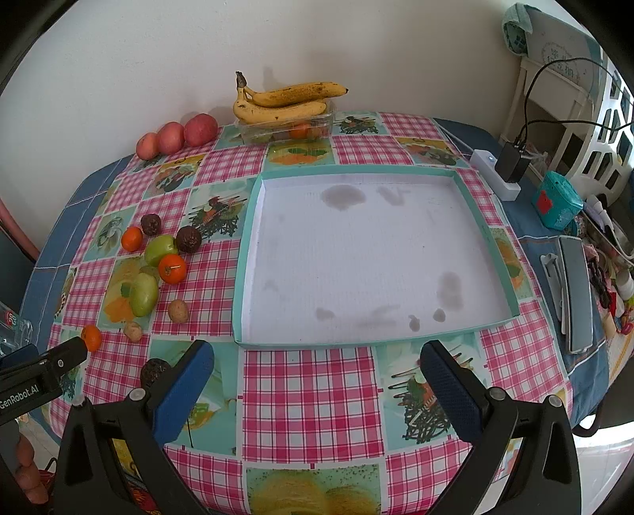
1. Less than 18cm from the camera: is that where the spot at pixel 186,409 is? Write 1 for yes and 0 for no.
1
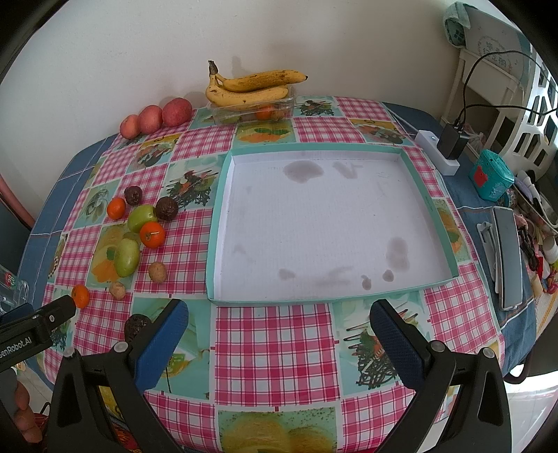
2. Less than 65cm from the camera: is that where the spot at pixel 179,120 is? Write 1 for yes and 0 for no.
1
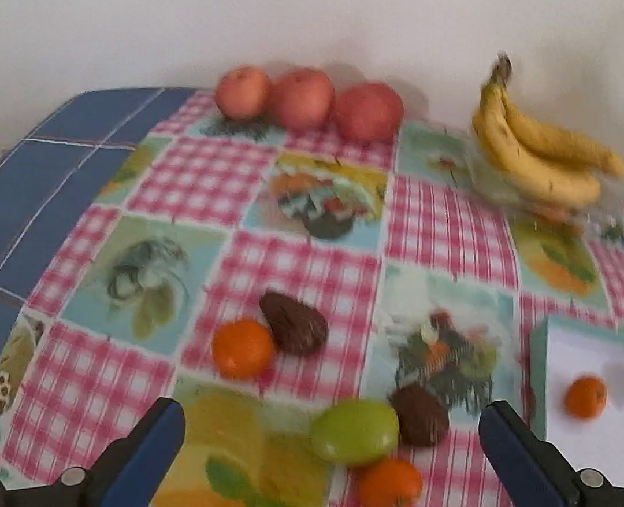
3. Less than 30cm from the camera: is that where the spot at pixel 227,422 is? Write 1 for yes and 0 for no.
1
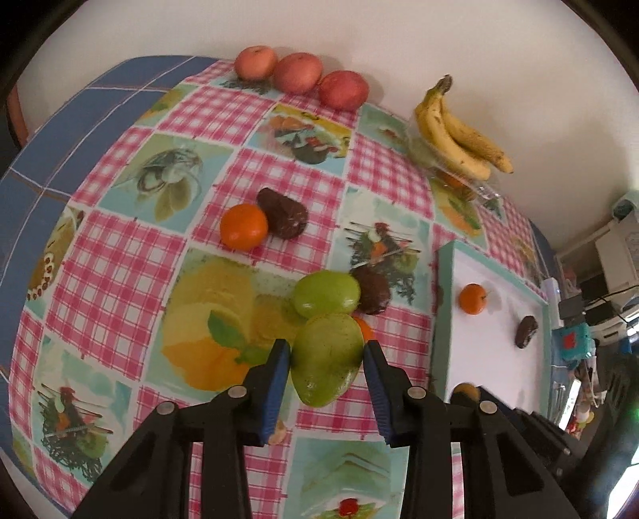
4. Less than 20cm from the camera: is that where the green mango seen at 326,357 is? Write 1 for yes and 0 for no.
1
